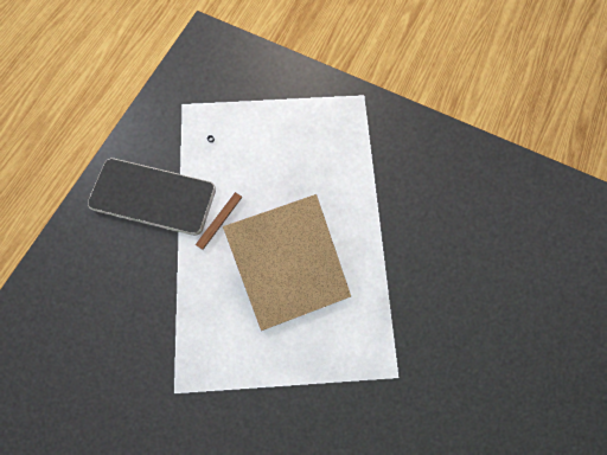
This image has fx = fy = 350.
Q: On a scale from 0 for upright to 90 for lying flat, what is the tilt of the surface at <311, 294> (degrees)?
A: About 71°
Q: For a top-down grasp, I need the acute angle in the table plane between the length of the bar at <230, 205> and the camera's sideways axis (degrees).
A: About 57°
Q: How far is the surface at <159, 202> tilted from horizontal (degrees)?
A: About 0°
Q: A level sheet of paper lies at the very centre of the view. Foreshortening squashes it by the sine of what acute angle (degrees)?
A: About 76°
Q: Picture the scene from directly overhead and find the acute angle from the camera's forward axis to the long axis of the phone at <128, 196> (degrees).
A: About 78°
